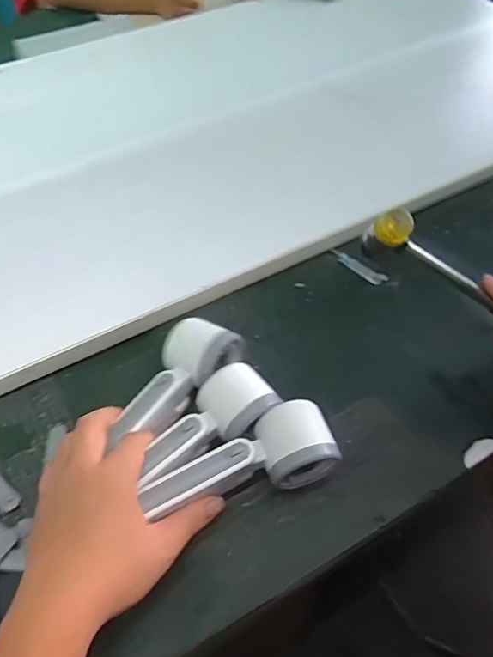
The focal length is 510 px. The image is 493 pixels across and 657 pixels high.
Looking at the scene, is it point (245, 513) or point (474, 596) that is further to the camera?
point (474, 596)

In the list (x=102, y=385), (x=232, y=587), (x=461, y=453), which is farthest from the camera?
(x=102, y=385)

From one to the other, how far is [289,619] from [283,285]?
1.104ft

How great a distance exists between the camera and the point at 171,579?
1.257 feet

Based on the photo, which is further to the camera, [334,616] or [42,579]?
[334,616]

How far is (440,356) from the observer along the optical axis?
49.1 centimetres

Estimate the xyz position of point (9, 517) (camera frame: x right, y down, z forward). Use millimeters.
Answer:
(-193, 154, 417)

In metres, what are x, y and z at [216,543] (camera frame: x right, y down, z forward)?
(-0.023, 0.167, 0.401)

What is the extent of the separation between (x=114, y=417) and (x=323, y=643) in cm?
30.2

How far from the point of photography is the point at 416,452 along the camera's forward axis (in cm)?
44.4

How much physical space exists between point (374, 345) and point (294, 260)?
0.124 metres

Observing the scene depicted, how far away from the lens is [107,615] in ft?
1.080

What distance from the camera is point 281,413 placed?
0.423 metres

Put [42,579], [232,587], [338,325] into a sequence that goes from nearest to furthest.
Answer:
[42,579], [232,587], [338,325]

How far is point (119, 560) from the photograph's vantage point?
0.343 meters

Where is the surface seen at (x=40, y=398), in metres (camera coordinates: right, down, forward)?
(-0.196, 0.067, 0.484)

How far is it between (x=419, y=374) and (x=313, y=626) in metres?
0.264

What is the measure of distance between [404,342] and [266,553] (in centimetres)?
23.7

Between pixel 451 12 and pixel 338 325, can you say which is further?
pixel 451 12

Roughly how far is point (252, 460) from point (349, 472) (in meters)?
0.092

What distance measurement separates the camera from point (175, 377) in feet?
1.465

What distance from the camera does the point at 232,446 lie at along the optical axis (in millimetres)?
398

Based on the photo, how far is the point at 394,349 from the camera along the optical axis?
50.7cm
